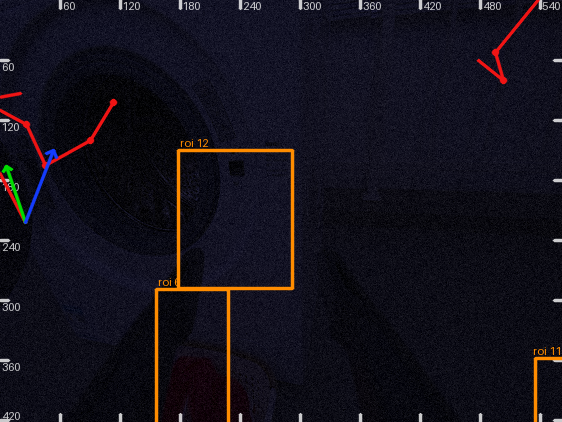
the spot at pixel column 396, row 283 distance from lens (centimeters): 89.7
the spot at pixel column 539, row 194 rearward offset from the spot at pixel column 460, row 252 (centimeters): 21.7
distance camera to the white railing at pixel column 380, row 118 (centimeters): 108.3
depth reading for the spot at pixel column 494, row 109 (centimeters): 107.6
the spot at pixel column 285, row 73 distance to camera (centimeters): 33.1
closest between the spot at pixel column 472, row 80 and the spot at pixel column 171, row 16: spot at pixel column 171, row 16
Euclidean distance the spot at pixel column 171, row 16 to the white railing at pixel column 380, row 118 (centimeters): 91.2
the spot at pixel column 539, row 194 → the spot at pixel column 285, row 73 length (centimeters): 140.0
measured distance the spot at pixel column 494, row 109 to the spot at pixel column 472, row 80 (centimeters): 13.0
